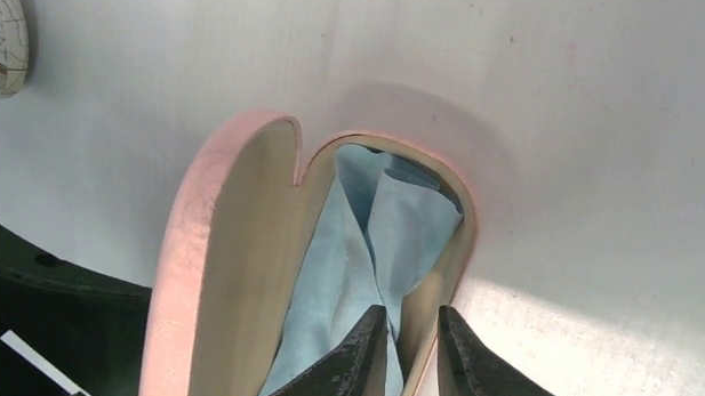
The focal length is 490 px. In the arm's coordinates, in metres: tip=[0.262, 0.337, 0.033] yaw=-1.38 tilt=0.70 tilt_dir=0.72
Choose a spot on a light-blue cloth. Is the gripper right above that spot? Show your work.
Light-blue cloth: at (390, 218)
Spot straight below the gripper: (440, 286)
Gap right in the picture ≈ -0.016 m
Gap up in the picture ≈ 0.024 m
Picture right, in the arm's axes = (cos(yaw), sin(yaw)) = (cos(-1.38), sin(-1.38)) = (0.190, -0.982)
Picture up, in the arm's axes = (-sin(yaw), cos(yaw)) = (0.982, 0.190)
Move = gap right · picture right + gap up · picture up = -0.016 · (0.190, -0.982) + 0.024 · (0.982, 0.190) = (0.021, 0.020) m
Goal = tip + move = (0.262, 0.337) + (0.021, 0.020) = (0.283, 0.357) m
Length of the move = √(0.021² + 0.020²) = 0.029 m
Lined up (within 0.02 m)? 0.029 ≥ 0.02, so no
